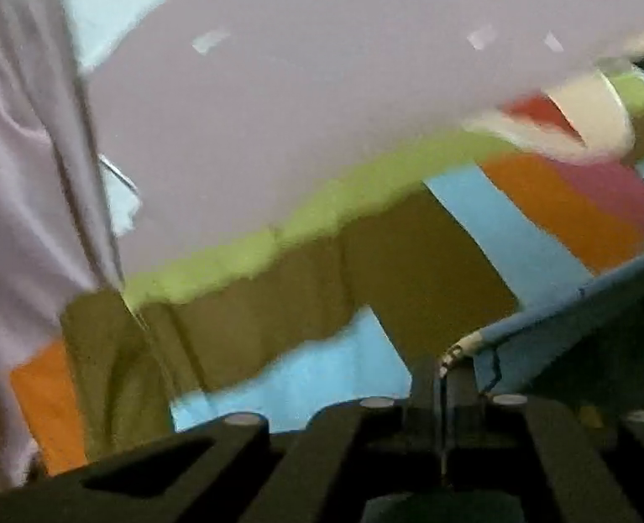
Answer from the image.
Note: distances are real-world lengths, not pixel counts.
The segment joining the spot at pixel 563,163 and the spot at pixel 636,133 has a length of 6 cm.
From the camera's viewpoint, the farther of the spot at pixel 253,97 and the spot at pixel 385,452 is the spot at pixel 253,97.
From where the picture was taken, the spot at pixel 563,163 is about 40 cm away.
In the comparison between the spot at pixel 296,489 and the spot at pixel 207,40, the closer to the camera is the spot at pixel 296,489.
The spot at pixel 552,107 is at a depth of 44 cm.
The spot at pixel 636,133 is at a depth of 40 cm.
